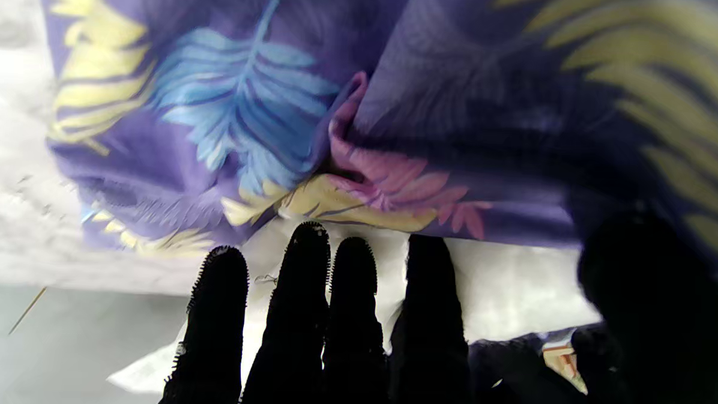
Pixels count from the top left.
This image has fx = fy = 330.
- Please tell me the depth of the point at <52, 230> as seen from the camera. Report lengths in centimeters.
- 23.4 cm
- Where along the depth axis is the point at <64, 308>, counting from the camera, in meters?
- 0.505 m
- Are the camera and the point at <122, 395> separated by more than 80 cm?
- No
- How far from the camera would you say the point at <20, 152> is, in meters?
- 0.142 m
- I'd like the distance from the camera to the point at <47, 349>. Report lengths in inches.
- 18.5 in
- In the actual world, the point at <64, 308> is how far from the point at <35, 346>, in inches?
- 2.4 in
